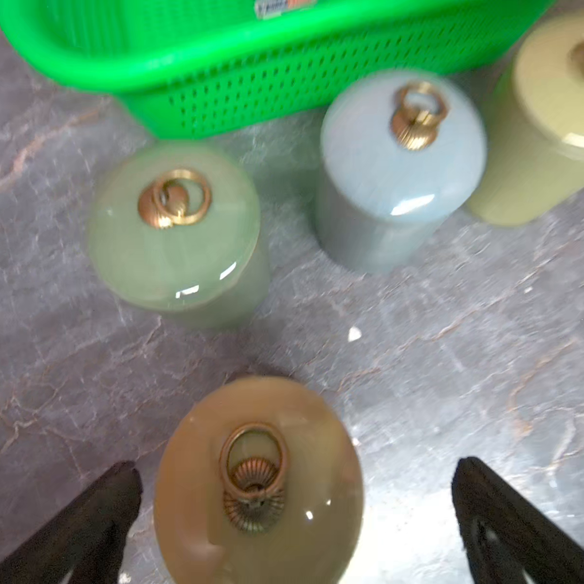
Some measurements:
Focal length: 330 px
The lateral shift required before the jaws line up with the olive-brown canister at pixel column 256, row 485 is 13 millimetres left.
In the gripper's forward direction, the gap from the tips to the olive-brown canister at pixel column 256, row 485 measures 9 millimetres.
